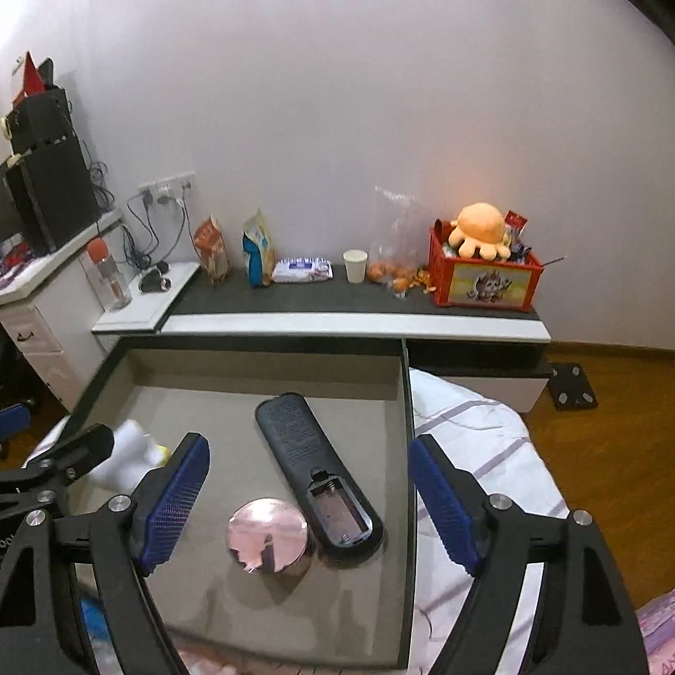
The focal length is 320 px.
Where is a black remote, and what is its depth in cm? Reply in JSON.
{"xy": [340, 516], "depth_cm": 19.5}
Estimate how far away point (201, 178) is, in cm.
92.4
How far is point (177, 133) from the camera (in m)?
0.81
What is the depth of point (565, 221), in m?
0.78
